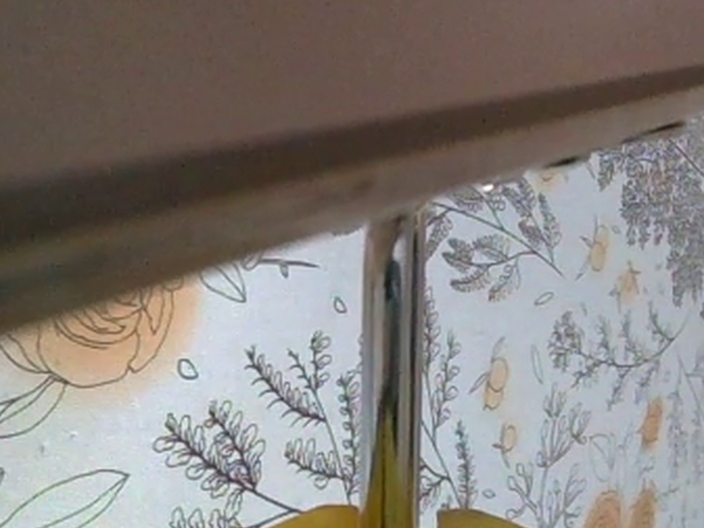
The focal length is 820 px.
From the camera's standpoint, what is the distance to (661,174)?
29.4 centimetres

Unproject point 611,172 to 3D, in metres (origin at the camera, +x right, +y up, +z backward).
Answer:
(0.083, 0.030, -0.258)

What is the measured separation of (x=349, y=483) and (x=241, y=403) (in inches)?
1.47

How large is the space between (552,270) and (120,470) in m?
0.14

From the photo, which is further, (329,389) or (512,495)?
(512,495)

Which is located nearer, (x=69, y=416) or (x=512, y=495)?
(x=69, y=416)

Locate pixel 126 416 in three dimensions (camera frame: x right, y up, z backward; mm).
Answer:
(-34, -23, -125)

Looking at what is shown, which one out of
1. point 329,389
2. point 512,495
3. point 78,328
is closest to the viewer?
point 78,328

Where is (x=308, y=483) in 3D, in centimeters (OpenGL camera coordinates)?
(-0.8, -4.2, -15.8)

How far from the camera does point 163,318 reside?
12.8cm

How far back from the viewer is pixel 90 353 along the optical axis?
11.9 cm

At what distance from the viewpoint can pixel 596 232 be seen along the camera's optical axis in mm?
253

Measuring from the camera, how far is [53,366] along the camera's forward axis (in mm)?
115

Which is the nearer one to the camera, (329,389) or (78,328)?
(78,328)

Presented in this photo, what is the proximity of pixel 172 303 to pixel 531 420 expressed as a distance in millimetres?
134

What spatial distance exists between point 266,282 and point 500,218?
82 mm

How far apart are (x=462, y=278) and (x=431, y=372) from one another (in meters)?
0.02

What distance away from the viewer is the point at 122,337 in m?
0.12

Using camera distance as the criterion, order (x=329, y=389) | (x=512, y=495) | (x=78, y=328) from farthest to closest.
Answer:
(x=512, y=495)
(x=329, y=389)
(x=78, y=328)

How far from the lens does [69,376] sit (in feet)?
0.38

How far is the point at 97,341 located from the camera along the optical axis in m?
0.12

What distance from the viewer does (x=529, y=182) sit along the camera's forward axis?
0.711 ft
